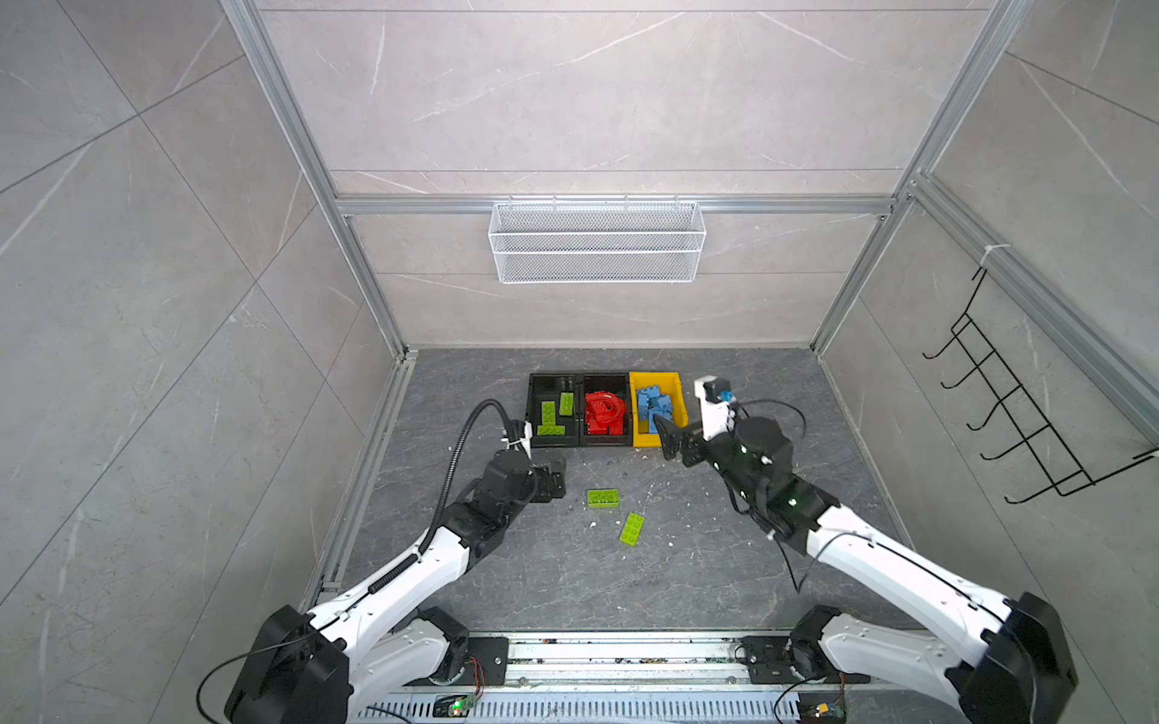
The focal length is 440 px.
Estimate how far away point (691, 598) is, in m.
0.819
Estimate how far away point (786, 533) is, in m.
0.557
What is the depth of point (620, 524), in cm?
90.6
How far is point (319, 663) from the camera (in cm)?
39.8
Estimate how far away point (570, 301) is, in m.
1.159
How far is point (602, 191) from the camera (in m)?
0.927
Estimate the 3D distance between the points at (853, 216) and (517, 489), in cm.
94.3
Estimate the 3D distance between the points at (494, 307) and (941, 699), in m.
1.085
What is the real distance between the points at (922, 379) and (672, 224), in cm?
61.2
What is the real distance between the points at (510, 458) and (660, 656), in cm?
45.9
